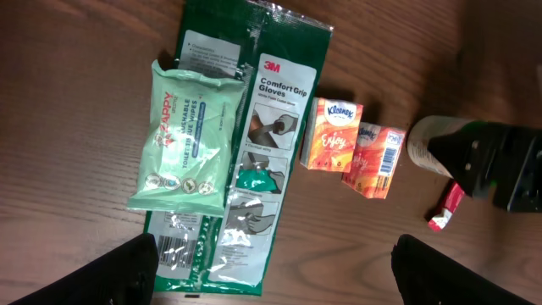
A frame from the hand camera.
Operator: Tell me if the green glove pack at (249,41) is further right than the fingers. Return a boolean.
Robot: false
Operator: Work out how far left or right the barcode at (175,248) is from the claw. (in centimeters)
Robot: left by 9.8cm
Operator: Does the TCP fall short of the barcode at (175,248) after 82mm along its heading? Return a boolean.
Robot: true
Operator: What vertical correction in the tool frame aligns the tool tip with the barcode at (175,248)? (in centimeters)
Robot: down by 13.4cm
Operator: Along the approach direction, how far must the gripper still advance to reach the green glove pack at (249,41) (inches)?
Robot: 8.0in
